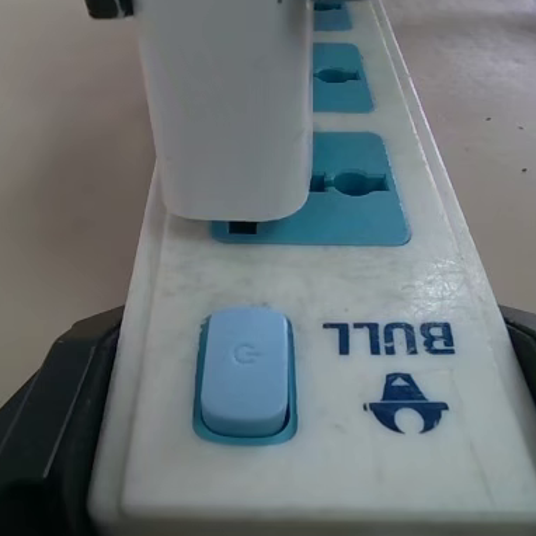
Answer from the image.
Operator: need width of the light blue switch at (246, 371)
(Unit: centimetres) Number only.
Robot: 1.3
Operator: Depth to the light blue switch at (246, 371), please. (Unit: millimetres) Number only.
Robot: 73
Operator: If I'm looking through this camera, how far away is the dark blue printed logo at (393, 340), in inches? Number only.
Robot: 3.2
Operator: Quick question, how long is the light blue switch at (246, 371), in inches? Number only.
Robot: 0.8
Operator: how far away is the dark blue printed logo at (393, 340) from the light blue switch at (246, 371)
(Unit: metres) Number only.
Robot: 0.023
